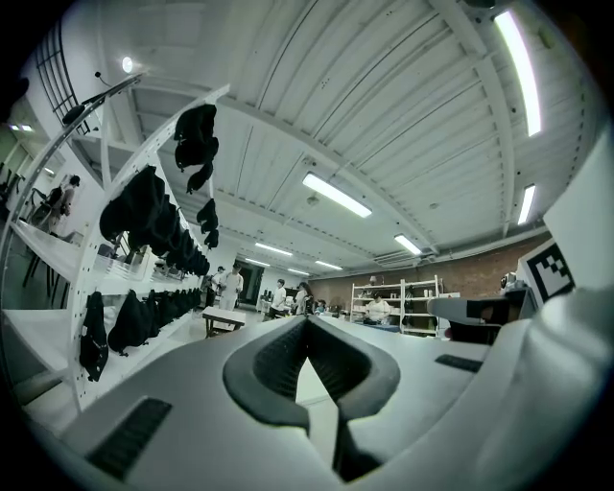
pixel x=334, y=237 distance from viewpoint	395.5 centimetres.
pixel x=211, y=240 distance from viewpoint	168.3 centimetres.
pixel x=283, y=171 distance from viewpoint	210.4 centimetres.
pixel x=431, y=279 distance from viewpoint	337.6 centimetres.
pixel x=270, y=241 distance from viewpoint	491.7 centimetres.
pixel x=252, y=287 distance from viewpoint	518.6 centimetres.
